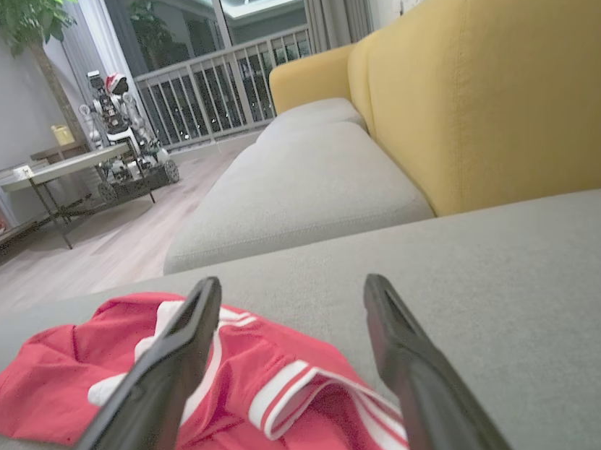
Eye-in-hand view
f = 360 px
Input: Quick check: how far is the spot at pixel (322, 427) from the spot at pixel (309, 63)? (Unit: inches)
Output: Around 115.9 inches.
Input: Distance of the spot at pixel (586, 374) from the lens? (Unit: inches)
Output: Around 9.1 inches.
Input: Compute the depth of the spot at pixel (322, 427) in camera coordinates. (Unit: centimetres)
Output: Around 21.1 centimetres.
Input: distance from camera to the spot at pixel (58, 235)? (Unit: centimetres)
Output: Around 252.3 centimetres.
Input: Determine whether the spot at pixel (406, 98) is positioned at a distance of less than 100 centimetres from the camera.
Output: Yes.
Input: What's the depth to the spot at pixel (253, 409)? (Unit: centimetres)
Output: Around 21.4 centimetres.
